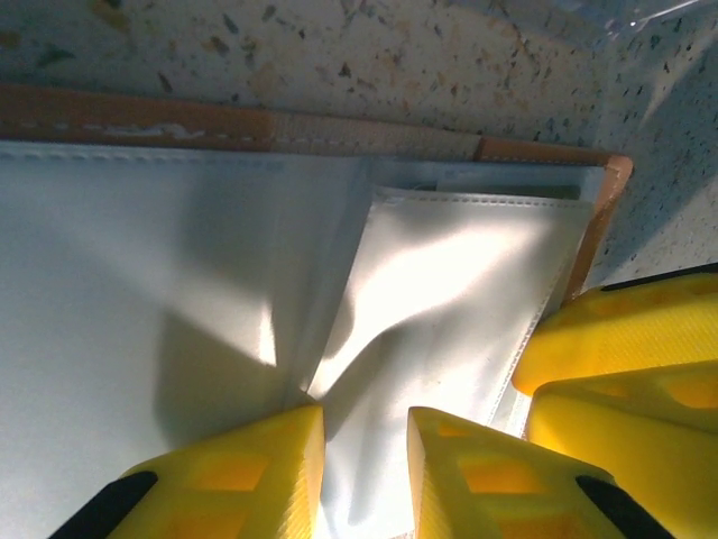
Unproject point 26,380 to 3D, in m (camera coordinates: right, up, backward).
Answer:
(-0.047, -0.016, -0.061)

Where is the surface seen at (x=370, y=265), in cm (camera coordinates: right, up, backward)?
(0.2, 0.1, -8.4)

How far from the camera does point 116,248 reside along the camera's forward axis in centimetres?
6.0

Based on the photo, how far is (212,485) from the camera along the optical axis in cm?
6.6

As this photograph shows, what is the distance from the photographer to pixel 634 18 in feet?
0.338

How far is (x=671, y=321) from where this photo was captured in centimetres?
10.6

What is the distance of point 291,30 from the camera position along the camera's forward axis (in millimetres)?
63

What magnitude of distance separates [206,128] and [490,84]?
5.7 centimetres

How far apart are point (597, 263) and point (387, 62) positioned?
0.346 ft

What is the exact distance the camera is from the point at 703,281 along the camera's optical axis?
0.372ft

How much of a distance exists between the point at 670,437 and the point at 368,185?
6.5cm

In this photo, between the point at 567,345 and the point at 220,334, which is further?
the point at 567,345

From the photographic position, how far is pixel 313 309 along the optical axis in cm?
8.3

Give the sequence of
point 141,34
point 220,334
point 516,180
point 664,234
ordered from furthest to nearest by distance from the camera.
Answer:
point 664,234 > point 516,180 > point 220,334 > point 141,34

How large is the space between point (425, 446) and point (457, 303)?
1.54 inches

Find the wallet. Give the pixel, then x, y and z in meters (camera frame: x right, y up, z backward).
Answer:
[168,281], at (-0.029, -0.002, -0.066)

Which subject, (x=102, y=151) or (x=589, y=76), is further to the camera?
(x=589, y=76)

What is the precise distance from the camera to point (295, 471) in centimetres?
6.4
